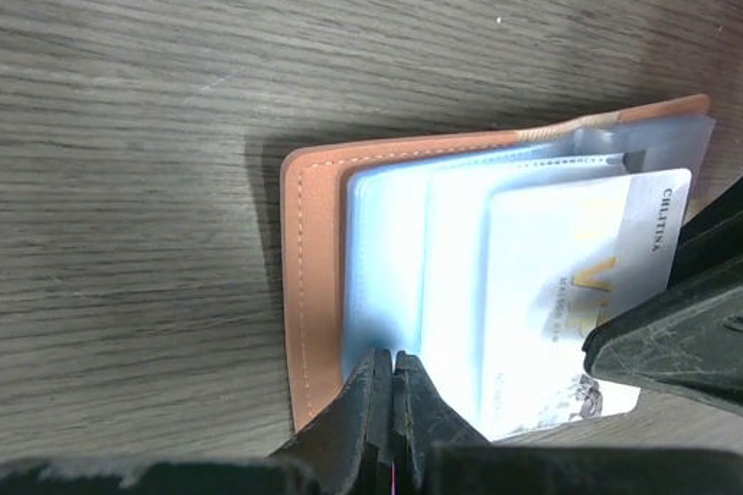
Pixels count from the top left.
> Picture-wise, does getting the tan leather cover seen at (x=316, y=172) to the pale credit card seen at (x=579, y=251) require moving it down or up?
Down.
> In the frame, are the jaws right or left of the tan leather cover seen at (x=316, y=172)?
Right.
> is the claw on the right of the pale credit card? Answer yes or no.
No.
